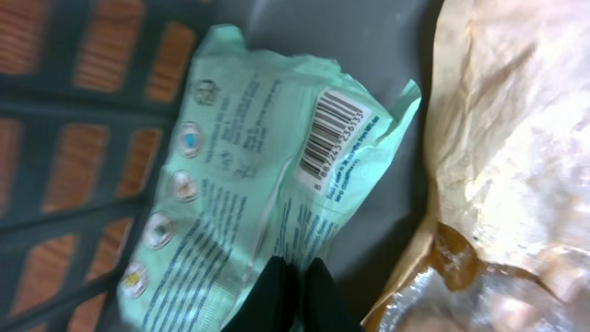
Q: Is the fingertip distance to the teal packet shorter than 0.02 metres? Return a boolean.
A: false
